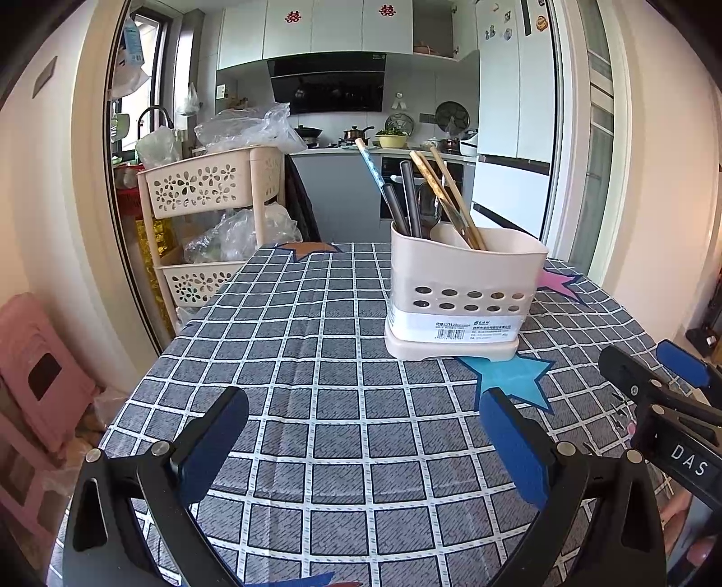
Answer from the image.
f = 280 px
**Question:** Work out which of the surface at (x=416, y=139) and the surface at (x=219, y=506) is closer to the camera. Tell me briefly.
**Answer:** the surface at (x=219, y=506)

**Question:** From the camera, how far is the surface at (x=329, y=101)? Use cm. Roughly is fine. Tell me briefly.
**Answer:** 181 cm, roughly.

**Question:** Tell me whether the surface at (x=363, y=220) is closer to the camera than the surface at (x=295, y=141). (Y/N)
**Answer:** N

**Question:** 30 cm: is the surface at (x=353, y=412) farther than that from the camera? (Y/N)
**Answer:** N

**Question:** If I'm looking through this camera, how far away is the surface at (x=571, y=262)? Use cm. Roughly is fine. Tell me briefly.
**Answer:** About 59 cm from the camera.

